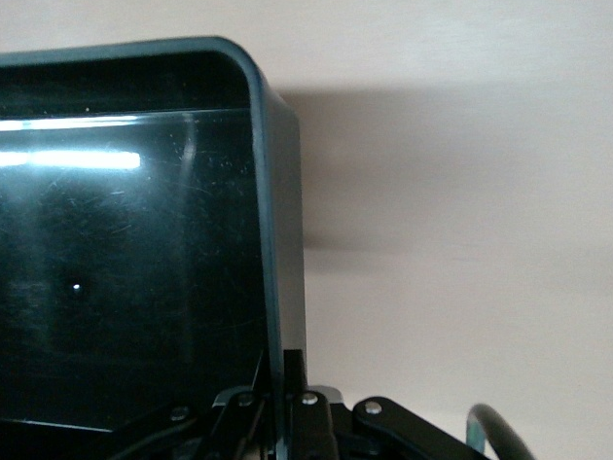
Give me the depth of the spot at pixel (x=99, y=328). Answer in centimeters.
Somewhere near 25.1 cm.
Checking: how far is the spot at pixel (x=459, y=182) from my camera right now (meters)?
I'd estimate 0.247 m.
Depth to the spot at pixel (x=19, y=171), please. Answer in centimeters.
Maybe 23.4 cm.
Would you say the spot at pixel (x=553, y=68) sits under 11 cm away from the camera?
no
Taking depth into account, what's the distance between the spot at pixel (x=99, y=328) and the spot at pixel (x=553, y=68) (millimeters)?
Estimated: 325 mm.
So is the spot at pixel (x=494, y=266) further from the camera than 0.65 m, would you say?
no
